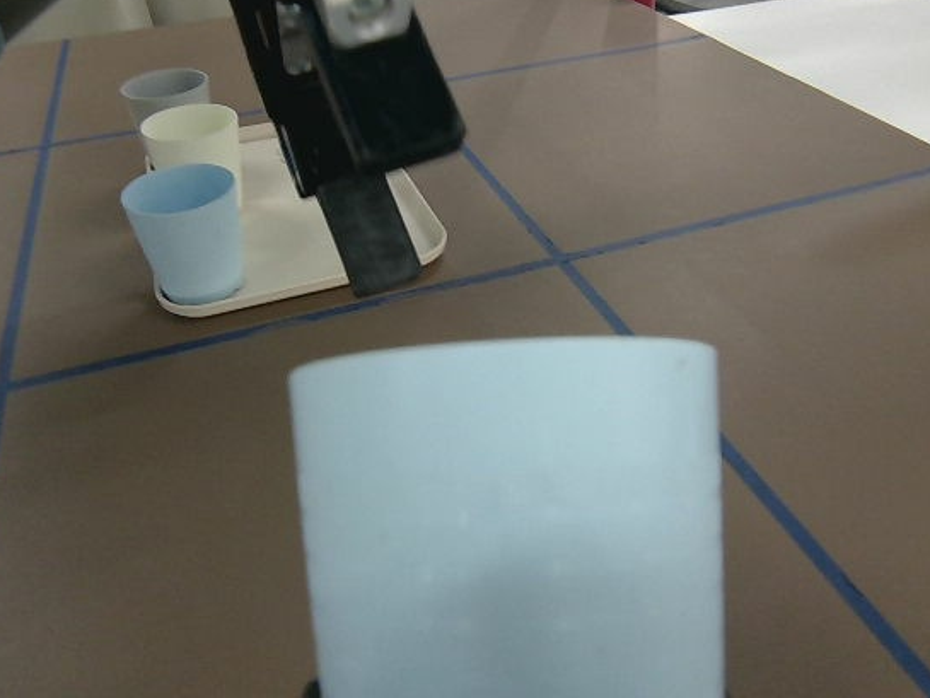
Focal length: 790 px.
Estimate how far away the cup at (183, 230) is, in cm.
57.2
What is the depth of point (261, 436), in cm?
46.3
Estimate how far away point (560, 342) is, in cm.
9.8
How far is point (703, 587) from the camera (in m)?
0.11
